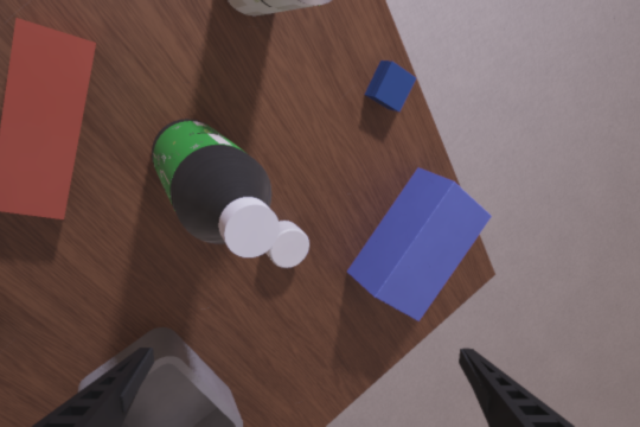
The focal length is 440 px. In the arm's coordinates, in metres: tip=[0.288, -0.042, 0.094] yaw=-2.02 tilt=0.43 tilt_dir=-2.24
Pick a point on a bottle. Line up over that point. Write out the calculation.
Bottle: pixel (216, 187)
Spot straight below the gripper: (234, 246)
Error right in the picture ≈ 0.000 m
Error up in the picture ≈ 0.023 m
Picture right, in the arm's axes = (cos(yaw), sin(yaw)) = (cos(-2.02), sin(-2.02)) = (-0.434, -0.901)
Picture up, in the arm's axes = (-sin(yaw), cos(yaw)) = (0.901, -0.434)
Move = error right · picture right + error up · picture up = 0.000 · (-0.434, -0.901) + 0.023 · (0.901, -0.434) = (0.021, -0.010) m
Goal = tip + move = (0.288, -0.042) + (0.021, -0.010) = (0.309, -0.052) m
Distance to move = √(0.021² + (-0.010)²) = 0.023 m
Lined up to begin with (within 0.02 m)? 0.023 ≥ 0.02, so no
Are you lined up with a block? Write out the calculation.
Block: pixel (40, 120)
Spot straight below the gripper: (234, 246)
Error right in the picture ≈ -0.095 m
Error up in the picture ≈ 0.047 m
Picture right, in the arm's axes = (cos(yaw), sin(yaw)) = (cos(-2.02), sin(-2.02)) = (-0.434, -0.901)
Picture up, in the arm's axes = (-sin(yaw), cos(yaw)) = (0.901, -0.434)
Move = error right · picture right + error up · picture up = -0.095 · (-0.434, -0.901) + 0.047 · (0.901, -0.434) = (0.084, 0.065) m
Goal = tip + move = (0.288, -0.042) + (0.084, 0.065) = (0.372, 0.023) m
Distance to move = √(0.084² + 0.065²) = 0.106 m
Lined up (within 0.02 m)? 0.106 ≥ 0.02, so no
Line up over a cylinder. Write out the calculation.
Cylinder: pixel (289, 246)
Spot straight below the gripper: (234, 246)
Error right in the picture ≈ 0.096 m
Error up in the picture ≈ -0.089 m
Picture right, in the arm's axes = (cos(yaw), sin(yaw)) = (cos(-2.02), sin(-2.02)) = (-0.434, -0.901)
Picture up, in the arm's axes = (-sin(yaw), cos(yaw)) = (0.901, -0.434)
Move = error right · picture right + error up · picture up = 0.096 · (-0.434, -0.901) + (-0.089) · (0.901, -0.434) = (-0.122, -0.048) m
Goal = tip + move = (0.288, -0.042) + (-0.122, -0.048) = (0.166, -0.090) m
Distance to move = √((-0.122)² + (-0.048)²) = 0.131 m
Lined up to begin with (within 0.02 m)? 0.131 ≥ 0.02, so no
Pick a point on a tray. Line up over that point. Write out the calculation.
Tray: pixel (172, 389)
Spot straight below the gripper: (234, 246)
Error right in the picture ≈ -0.030 m
Error up in the picture ≈ -0.242 m
Picture right, in the arm's axes = (cos(yaw), sin(yaw)) = (cos(-2.02), sin(-2.02)) = (-0.434, -0.901)
Picture up, in the arm's axes = (-sin(yaw), cos(yaw)) = (0.901, -0.434)
Move = error right · picture right + error up · picture up = -0.030 · (-0.434, -0.901) + (-0.242) · (0.901, -0.434) = (-0.205, 0.132) m
Goal = tip + move = (0.288, -0.042) + (-0.205, 0.132) = (0.083, 0.090) m
Distance to move = √((-0.205)² + 0.132²) = 0.244 m
Lined up to begin with (within 0.02 m)? 0.244 ≥ 0.02, so no
